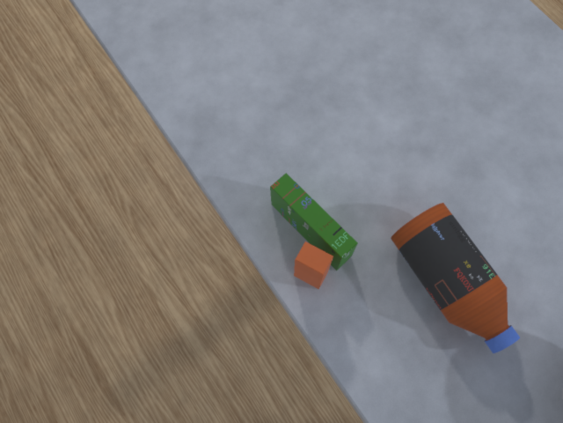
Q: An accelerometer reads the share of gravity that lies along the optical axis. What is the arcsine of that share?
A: ~70 degrees
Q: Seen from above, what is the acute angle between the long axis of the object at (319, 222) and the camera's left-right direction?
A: ~47 degrees
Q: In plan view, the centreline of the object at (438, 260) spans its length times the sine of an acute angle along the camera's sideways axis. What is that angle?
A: ~29 degrees
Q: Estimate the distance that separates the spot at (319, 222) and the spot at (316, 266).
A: ~5 cm
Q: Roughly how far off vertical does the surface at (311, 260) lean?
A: ~90 degrees
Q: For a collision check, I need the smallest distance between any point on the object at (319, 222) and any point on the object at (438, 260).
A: ~4 cm
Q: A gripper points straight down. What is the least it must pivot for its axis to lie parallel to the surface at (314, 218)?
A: ~90 degrees
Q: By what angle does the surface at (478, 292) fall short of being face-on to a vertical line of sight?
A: ~9 degrees
